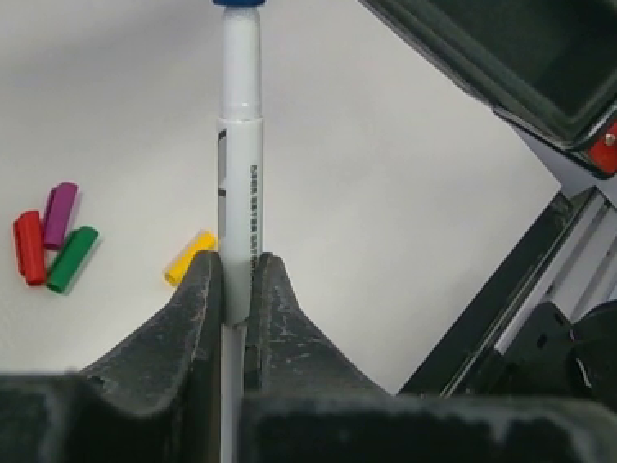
pixel [442, 218] vs pixel [56, 169] depth delta: 167 mm
